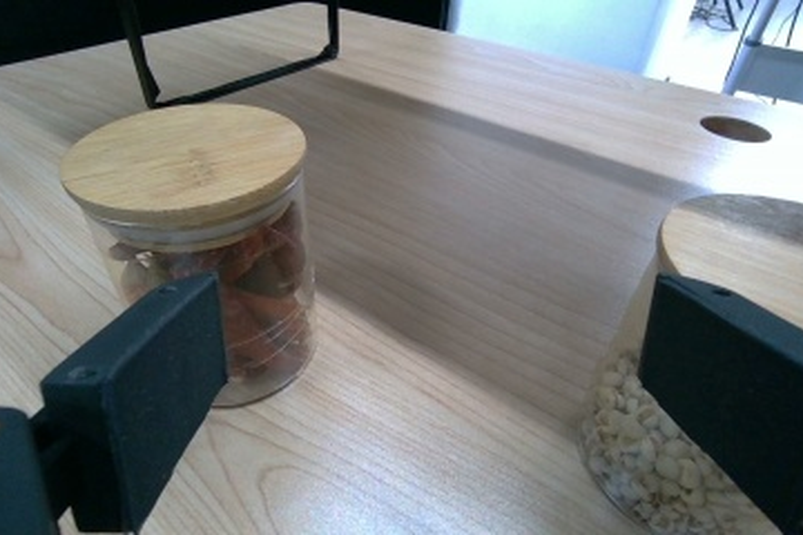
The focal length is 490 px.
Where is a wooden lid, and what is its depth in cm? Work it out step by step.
Location: (181, 166)
Opposite edges: (61, 174), (301, 158)
Apparent span = sqrt((301 - 61)**2 + (174 - 158)**2) = 241 px
Actual span ~ 6.3 cm
Distance from the camera = focal length * actual span / apparent span = 490 * 6.3 / 241 = 12.8 cm
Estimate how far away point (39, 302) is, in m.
0.21
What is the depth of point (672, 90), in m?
0.44
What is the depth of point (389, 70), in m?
0.46
